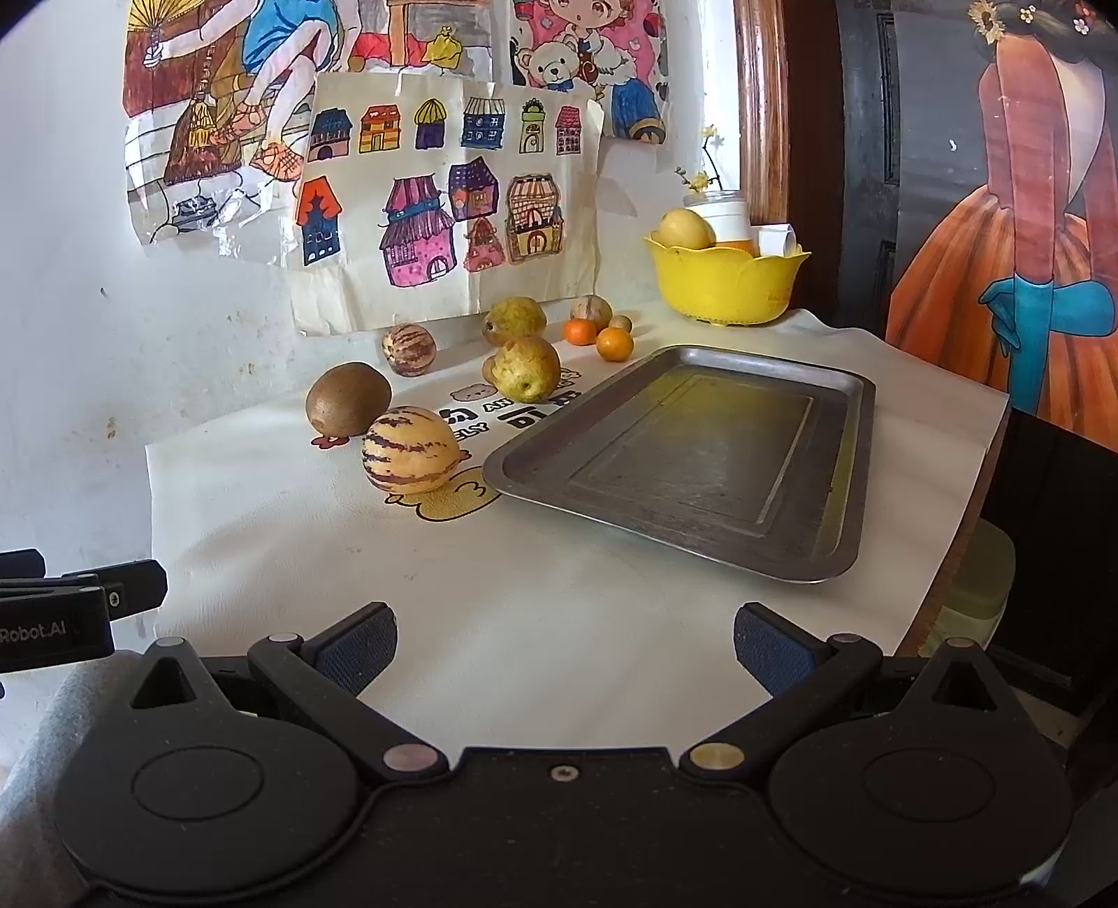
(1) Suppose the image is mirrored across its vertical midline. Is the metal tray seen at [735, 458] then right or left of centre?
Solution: left
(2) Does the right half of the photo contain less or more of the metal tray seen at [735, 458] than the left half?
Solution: more
